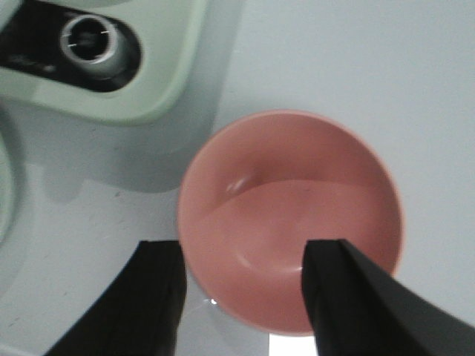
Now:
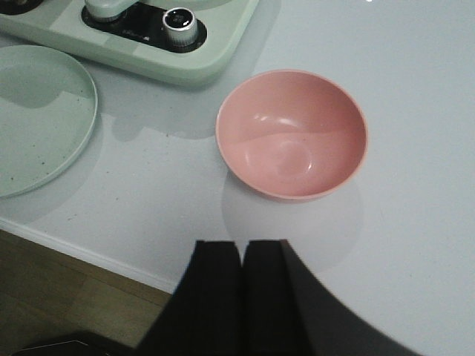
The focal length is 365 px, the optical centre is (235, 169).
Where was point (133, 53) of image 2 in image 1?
[36, 97]
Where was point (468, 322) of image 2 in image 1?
out of view
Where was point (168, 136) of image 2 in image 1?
[118, 192]
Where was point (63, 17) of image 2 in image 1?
out of view
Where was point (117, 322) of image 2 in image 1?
hidden
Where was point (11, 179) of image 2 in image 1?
out of view
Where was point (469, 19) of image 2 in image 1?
out of view
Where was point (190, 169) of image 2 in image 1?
hidden
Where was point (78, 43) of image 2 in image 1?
out of view
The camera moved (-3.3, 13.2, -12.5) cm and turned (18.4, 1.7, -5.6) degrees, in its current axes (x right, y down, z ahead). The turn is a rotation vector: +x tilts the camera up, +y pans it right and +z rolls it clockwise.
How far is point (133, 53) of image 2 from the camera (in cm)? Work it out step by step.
Same point in image 1: (36, 97)
Lens distortion: small
With the camera's turn undone = (36, 97) rotated by (-18.4, -1.7, 5.6) degrees = (28, 195)
Disparity in y = 195 − 53 = 142 px
Pixels from centre = 195 − 169 = 26 px
Depth = (focal length × move down − pixels from centre × move ahead) ÷ disparity = (365 × 13.2 − 26 × (-12.5)) ÷ 142 = (4818 − (-325)) ÷ 142 = 5143 ÷ 142 = 36.2 cm
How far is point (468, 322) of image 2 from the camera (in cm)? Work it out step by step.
Same point in image 1: out of view, so can't triangulate
Depth ≈ 31.0 cm
